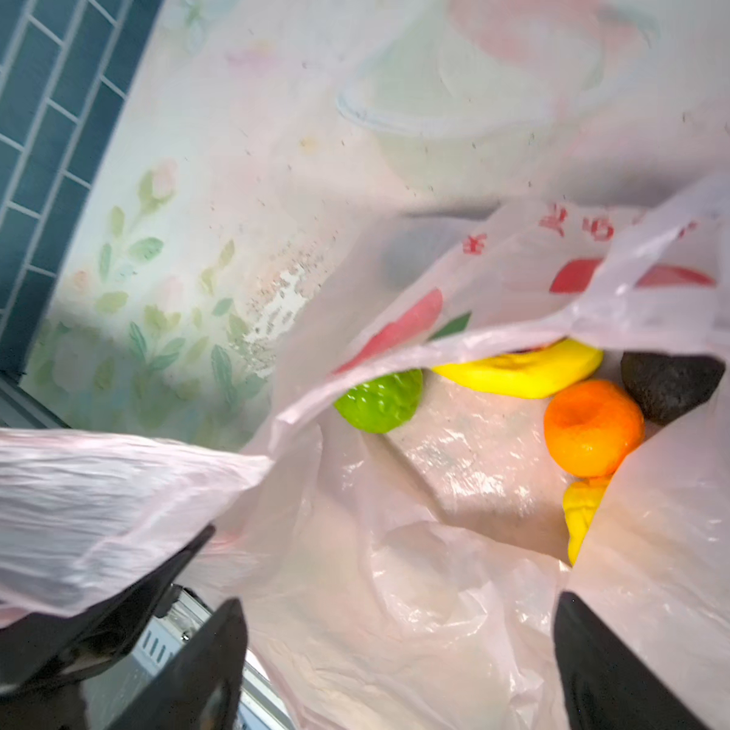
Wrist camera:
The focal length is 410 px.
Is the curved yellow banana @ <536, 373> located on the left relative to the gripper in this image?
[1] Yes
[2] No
2
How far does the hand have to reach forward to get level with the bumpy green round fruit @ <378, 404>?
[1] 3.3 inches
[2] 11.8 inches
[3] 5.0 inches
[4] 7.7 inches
4
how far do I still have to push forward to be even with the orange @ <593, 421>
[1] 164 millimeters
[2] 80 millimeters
1
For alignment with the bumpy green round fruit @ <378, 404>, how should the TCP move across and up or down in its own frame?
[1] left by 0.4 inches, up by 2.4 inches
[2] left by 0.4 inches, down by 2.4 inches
2
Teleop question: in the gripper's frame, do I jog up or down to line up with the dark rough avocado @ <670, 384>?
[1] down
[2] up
1
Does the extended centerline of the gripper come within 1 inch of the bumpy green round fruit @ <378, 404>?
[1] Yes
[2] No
2
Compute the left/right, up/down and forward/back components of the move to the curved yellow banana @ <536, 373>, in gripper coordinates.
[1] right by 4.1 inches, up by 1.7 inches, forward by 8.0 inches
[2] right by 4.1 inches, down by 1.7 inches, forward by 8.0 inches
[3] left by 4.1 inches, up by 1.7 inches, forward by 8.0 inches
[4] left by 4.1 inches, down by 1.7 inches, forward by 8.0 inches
2
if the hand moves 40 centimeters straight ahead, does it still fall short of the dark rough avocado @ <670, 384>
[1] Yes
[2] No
2
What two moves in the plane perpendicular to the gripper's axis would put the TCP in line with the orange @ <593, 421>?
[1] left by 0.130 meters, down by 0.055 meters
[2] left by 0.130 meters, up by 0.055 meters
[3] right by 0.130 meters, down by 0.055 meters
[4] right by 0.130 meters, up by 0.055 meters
3
